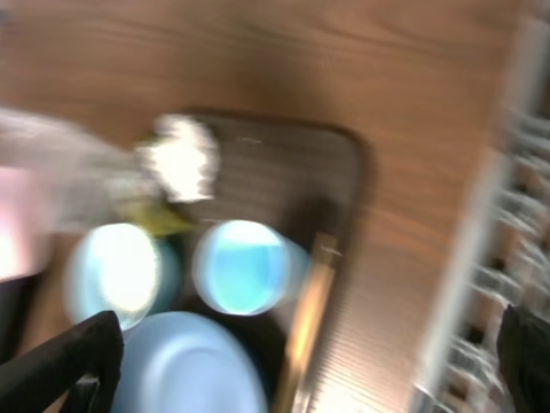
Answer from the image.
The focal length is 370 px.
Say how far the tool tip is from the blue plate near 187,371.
approximately 0.366 meters
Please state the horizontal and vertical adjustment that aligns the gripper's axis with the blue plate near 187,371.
left: 0.138 meters, down: 0.260 meters
